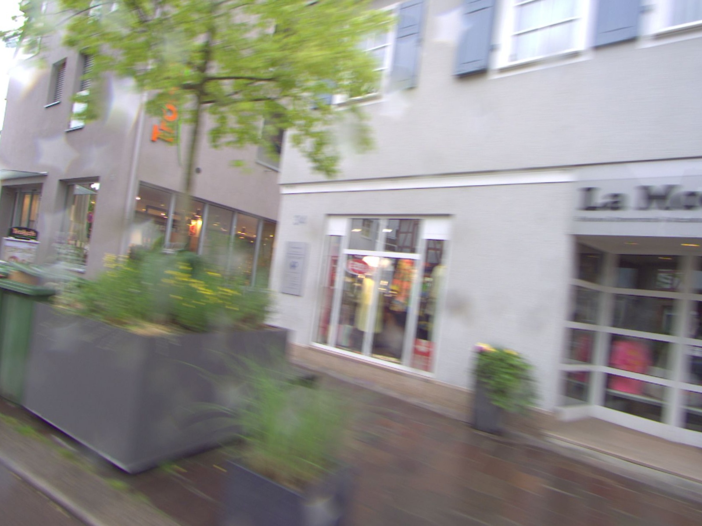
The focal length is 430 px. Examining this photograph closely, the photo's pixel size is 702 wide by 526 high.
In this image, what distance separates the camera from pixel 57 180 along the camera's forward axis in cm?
1244

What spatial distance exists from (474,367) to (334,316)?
242 centimetres

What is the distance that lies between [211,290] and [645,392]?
19.8 ft

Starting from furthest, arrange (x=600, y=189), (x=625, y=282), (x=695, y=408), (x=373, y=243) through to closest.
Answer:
1. (x=625, y=282)
2. (x=373, y=243)
3. (x=695, y=408)
4. (x=600, y=189)

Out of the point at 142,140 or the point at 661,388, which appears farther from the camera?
the point at 142,140

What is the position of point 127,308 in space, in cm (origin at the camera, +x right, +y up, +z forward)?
(-161, -32, 306)

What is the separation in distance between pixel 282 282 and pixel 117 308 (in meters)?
4.64

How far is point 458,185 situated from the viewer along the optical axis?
5.87m

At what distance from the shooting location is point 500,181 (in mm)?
5564

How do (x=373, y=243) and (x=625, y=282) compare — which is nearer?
(x=373, y=243)

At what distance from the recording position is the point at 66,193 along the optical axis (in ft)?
41.1

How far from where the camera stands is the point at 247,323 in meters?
3.68

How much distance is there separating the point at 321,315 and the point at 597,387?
4176 mm

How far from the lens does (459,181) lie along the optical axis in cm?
587

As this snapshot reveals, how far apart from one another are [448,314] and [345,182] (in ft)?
8.89

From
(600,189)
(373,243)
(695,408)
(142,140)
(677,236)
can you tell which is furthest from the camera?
(142,140)

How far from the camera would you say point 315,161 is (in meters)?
4.55

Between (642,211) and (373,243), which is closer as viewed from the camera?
(642,211)

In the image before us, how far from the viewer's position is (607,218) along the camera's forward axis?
4745mm

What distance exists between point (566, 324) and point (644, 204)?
1452mm

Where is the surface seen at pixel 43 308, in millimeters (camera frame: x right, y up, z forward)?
(-2428, -346, 3330)

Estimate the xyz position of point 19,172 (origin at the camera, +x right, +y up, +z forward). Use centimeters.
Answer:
(-1121, 292, 1435)

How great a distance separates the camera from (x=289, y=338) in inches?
295
